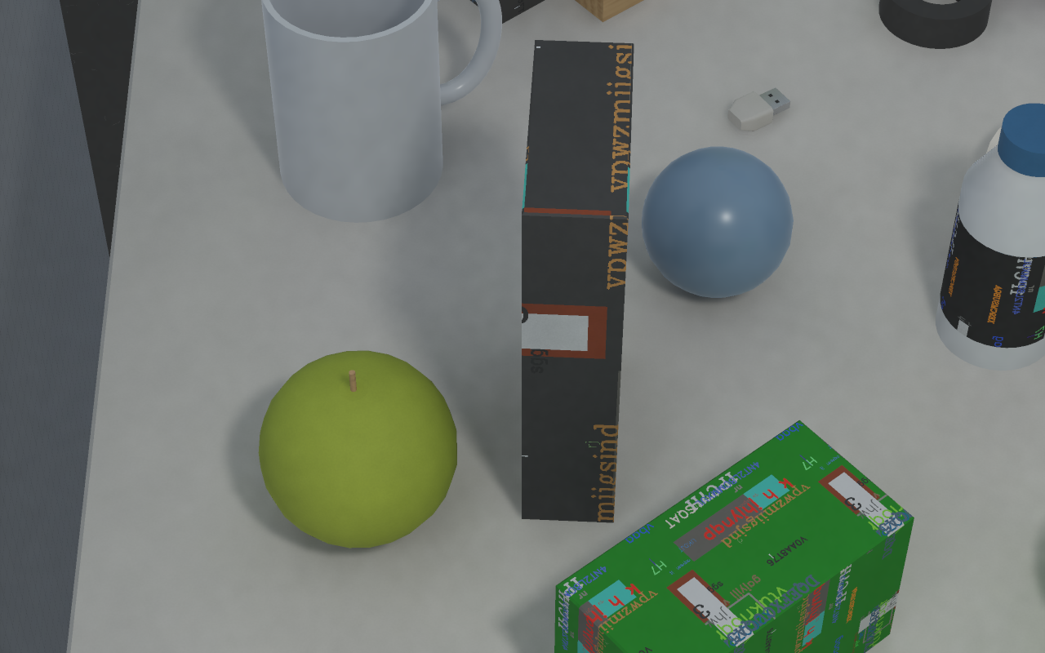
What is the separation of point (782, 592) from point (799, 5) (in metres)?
0.428

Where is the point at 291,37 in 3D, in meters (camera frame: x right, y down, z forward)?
(-0.100, -0.124, 0.983)

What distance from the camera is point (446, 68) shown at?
1127 millimetres

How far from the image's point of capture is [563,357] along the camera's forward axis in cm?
86.4

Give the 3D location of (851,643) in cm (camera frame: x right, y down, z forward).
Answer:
(12.7, 12.2, 88.0)

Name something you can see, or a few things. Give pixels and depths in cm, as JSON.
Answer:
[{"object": "ball", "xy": [717, 222], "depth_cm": 97.6}]

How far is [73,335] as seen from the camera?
159.0 centimetres

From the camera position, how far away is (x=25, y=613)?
1.386 metres

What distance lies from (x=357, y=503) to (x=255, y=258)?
0.194 m

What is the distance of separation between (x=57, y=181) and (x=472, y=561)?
2.329 feet

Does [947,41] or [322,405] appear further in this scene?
[947,41]

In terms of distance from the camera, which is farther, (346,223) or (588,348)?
(346,223)

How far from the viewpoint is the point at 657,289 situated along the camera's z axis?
102.8 cm

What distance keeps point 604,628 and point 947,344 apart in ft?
0.875

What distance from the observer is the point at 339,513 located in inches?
34.92

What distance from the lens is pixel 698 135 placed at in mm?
1095

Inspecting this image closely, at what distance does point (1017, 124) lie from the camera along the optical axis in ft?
3.035

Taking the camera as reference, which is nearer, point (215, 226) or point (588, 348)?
point (588, 348)
